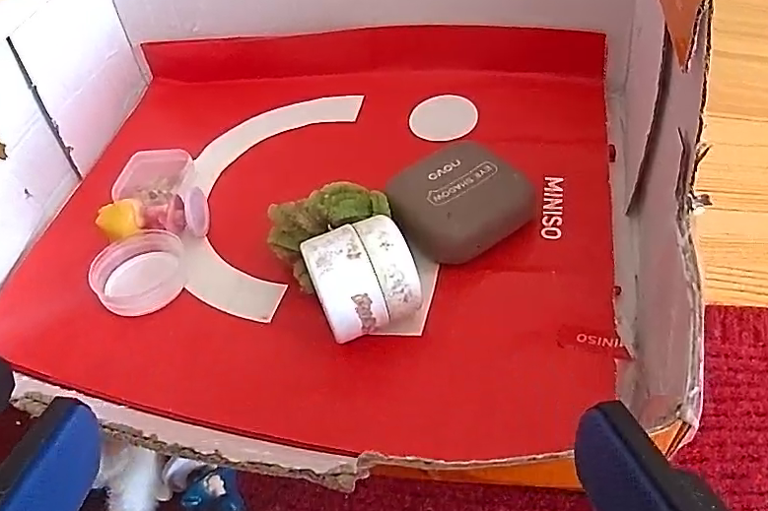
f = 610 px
Operator: Give the true size of the tape roll at (346, 285) along its longest axis. Give it in inches. Tell me briefly.
Robot: around 1.3 inches
Operator: For my lab report, what is the width of the tape roll at (346, 285) (inches)? Tell me briefly.
Robot: Probably around 0.7 inches.
